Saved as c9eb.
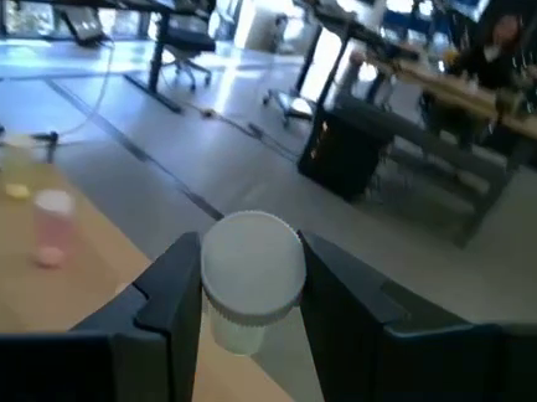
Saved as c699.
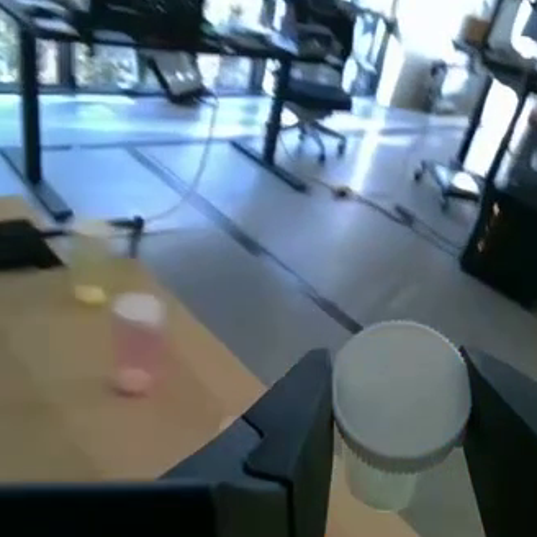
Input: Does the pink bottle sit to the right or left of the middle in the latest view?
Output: left
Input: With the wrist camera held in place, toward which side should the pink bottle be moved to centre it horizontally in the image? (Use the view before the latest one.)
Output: right
